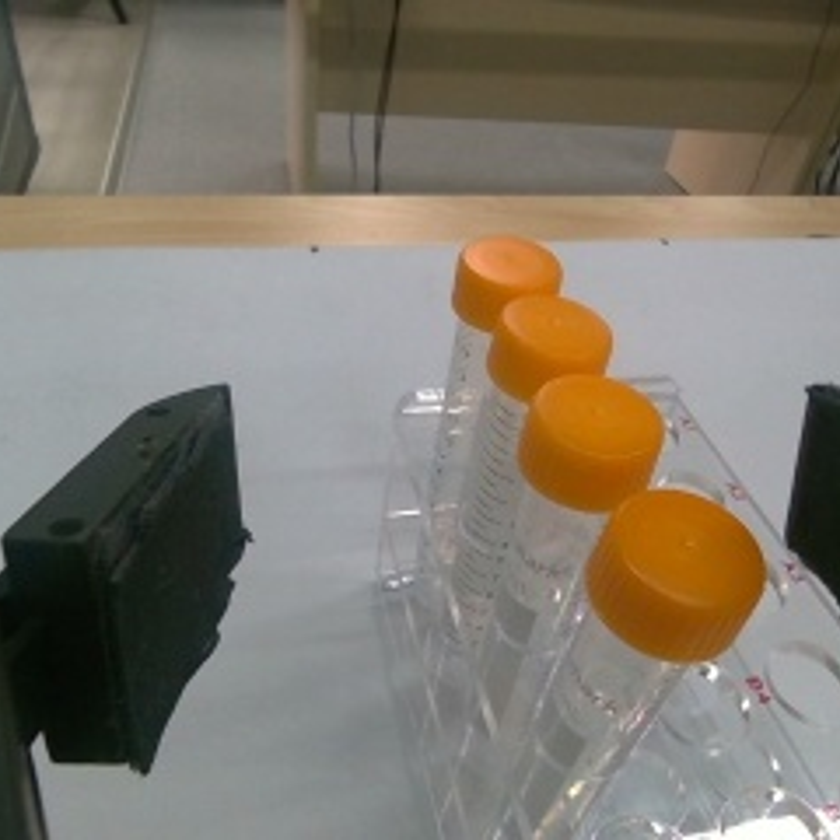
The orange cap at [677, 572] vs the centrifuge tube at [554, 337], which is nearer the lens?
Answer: The orange cap is the nearer one.
